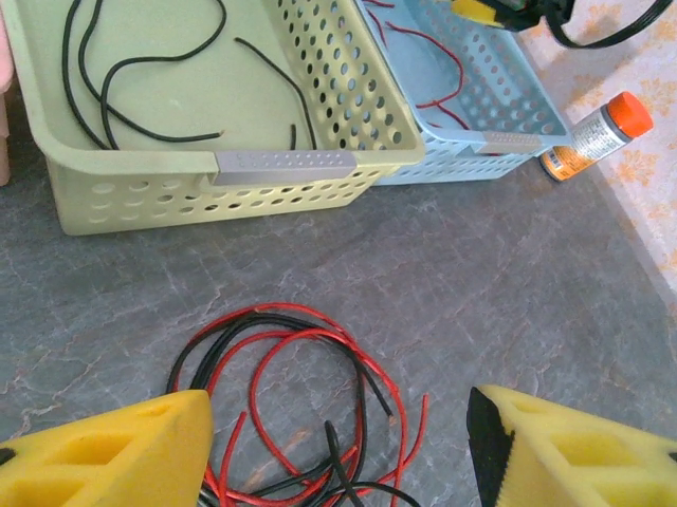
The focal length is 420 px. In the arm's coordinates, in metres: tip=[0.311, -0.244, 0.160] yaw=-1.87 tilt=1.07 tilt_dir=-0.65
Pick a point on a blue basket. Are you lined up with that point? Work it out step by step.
Blue basket: at (497, 143)
Going straight down, the gripper lands at: (188, 452)
Gap right in the picture: about 0.174 m
Gap up in the picture: about 0.211 m
Picture right, in the arm's axes = (cos(yaw), sin(yaw)) = (cos(-1.87), sin(-1.87)) = (-0.295, -0.956)
Picture up, in the arm's axes = (-sin(yaw), cos(yaw)) = (0.956, -0.295)
Move = gap right * picture right + gap up * picture up = 0.174 * (-0.295, -0.956) + 0.211 * (0.956, -0.295) = (0.150, -0.229) m
Target = tip + move = (0.311, -0.244) + (0.150, -0.229) = (0.461, -0.473) m
Length of the move = sqrt(0.150^2 + (-0.229)^2) = 0.274 m
Lined up (within 0.02 m)? 0.274 >= 0.02, so no
